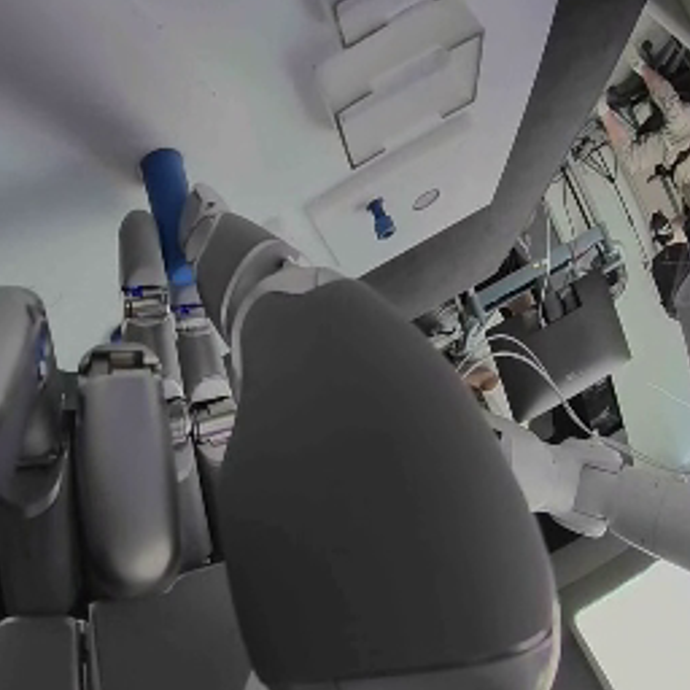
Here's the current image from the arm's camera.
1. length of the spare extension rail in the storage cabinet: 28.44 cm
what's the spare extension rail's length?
28.44 cm
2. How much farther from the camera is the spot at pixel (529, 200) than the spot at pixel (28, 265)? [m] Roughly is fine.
0.30 m
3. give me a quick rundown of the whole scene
A grey robot hand is reaching over a pale tabletop, with a blue cylinder at its fingertips. Also on the table are a pale, boxy holder and a flat plate with a small blue piece and an oval mark on it. Off to the right there's a cluttered background with cables, a dark laptop-like panel and part of a light grey robot arm.
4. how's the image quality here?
It's a bit soft and low-res with muted colours, but the main things are still easy to make out.
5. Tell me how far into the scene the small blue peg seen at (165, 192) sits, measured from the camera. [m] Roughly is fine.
0.12 m
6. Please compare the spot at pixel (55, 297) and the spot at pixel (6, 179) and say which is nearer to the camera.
the spot at pixel (6, 179)
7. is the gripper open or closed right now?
The thumb and fingers look closed around something.
